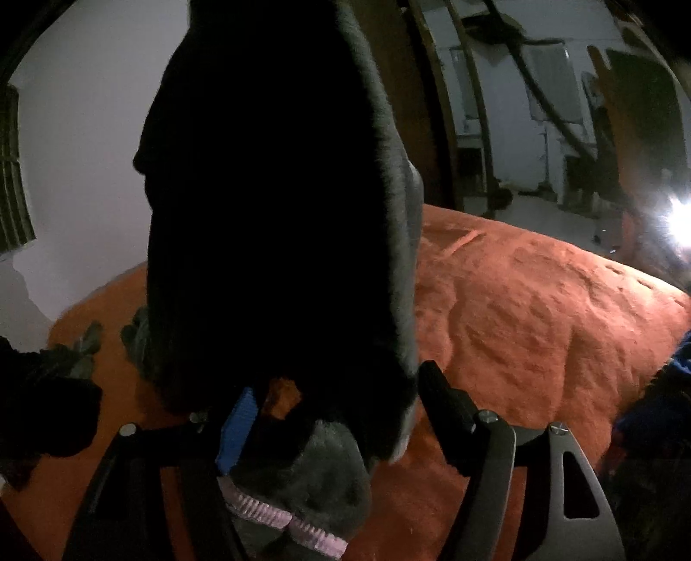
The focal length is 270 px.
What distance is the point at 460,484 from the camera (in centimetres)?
16.8

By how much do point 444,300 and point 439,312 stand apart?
0.03 meters

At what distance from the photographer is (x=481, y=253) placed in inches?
18.22

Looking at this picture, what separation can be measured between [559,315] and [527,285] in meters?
0.09

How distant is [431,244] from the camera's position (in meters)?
0.54

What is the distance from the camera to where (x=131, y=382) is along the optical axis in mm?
348

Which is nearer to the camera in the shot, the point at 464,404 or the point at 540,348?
the point at 464,404

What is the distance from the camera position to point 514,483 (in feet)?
0.49

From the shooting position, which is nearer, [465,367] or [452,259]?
[465,367]

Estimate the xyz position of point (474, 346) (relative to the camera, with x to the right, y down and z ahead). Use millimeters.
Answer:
(163, 65, 292)

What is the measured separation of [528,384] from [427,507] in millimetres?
166

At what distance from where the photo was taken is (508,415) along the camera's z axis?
0.674ft

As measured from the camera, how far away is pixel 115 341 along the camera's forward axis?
18.30 inches

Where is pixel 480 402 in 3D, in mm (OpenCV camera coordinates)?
(141, 111, 228)

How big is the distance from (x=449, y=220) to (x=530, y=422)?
0.54 m

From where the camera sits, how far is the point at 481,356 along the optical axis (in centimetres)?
27.7

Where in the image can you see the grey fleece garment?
(281, 216)
